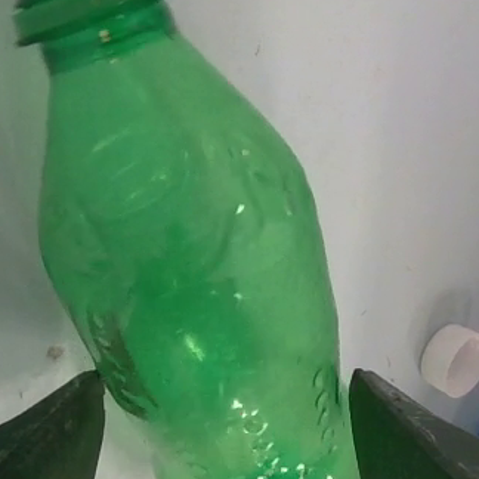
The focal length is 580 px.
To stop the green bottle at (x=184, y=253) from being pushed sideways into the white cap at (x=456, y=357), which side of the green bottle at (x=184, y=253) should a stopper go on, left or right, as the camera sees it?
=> right
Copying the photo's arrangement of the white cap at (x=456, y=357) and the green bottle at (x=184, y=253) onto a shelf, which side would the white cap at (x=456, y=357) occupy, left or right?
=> right
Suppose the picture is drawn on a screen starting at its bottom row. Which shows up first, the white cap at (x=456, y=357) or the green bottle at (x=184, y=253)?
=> the white cap
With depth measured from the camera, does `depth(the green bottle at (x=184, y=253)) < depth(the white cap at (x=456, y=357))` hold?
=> yes
